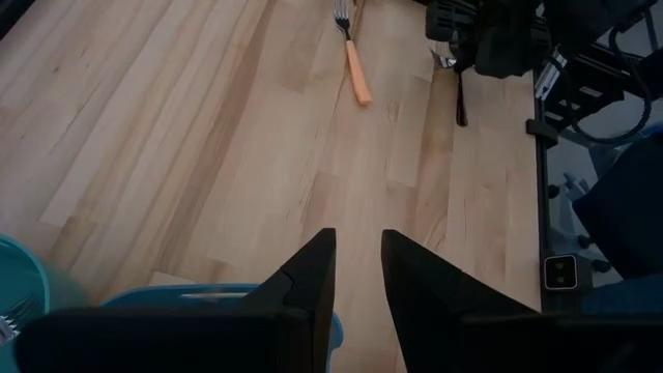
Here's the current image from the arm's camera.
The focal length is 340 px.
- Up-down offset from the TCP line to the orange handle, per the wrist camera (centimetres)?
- 3.1 cm up relative to the gripper axis.
